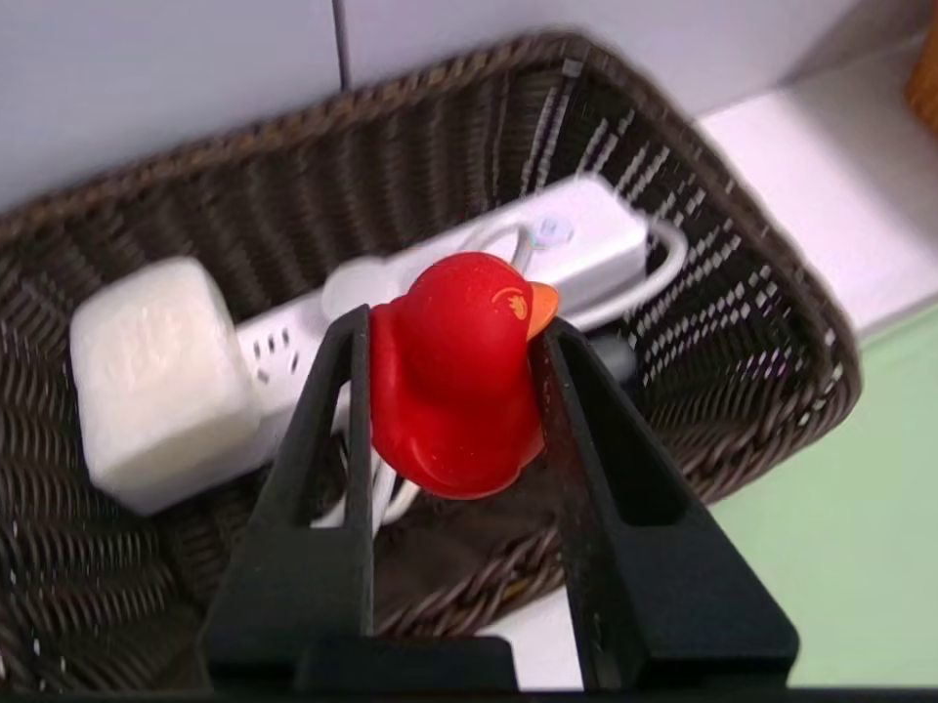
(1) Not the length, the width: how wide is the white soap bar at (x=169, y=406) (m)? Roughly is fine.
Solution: about 0.06 meters
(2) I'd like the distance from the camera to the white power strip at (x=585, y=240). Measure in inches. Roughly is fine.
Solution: about 10 inches
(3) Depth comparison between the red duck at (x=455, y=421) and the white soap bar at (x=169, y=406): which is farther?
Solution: the white soap bar
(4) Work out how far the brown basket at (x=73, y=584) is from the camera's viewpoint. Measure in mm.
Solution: about 209 millimeters
